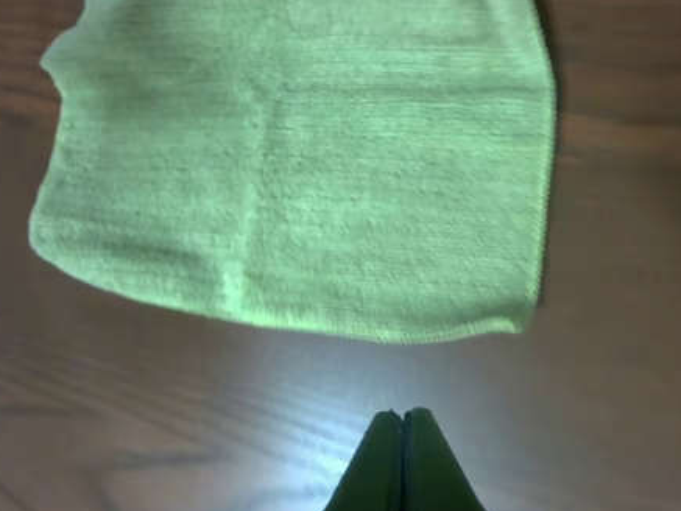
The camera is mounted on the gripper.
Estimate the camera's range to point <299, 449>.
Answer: approximately 277 millimeters
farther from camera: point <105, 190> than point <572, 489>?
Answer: yes
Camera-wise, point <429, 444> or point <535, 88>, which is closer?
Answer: point <429, 444>
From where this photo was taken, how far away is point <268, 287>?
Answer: approximately 286 millimeters
